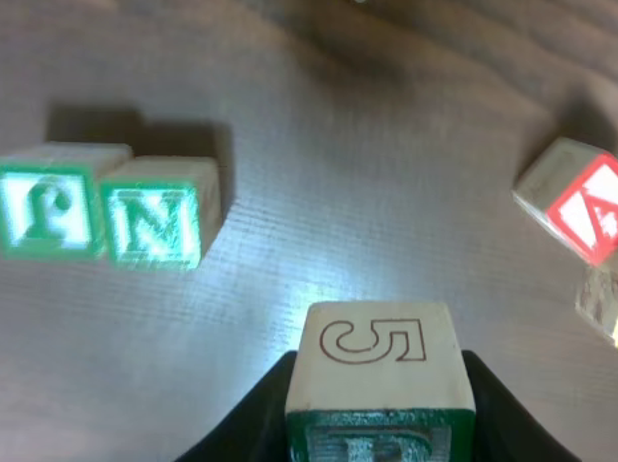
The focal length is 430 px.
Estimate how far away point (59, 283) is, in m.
0.167
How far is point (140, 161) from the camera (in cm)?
14.6
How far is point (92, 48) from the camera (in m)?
0.142
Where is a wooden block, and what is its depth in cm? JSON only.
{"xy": [40, 178], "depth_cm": 12.5}
